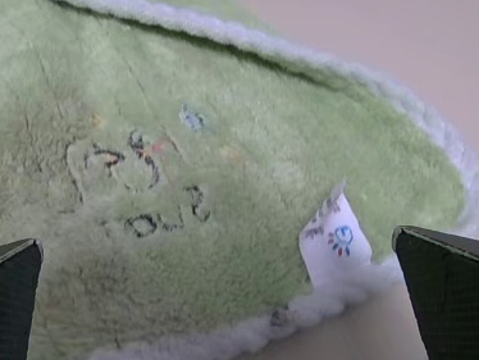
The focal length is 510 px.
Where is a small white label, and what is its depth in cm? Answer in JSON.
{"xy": [336, 249], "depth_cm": 15.4}
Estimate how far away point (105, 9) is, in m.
0.208
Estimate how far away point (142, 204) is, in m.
0.153
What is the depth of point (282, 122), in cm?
18.7
